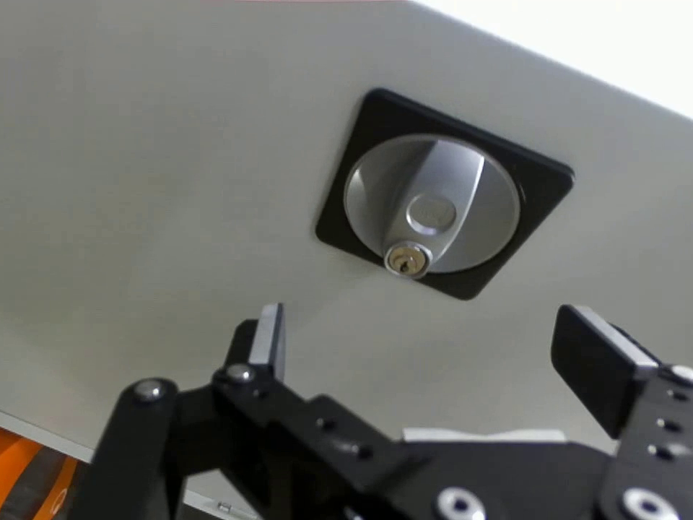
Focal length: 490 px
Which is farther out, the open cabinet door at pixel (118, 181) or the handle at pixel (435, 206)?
the open cabinet door
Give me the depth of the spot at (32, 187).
~11.2 inches
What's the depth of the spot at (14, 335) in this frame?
~16.8 inches
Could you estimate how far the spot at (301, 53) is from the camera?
~7.8 inches
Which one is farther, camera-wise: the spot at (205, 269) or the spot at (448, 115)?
the spot at (205, 269)
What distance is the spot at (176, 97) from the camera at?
~8.8 inches
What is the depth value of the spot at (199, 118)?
~9.0 inches
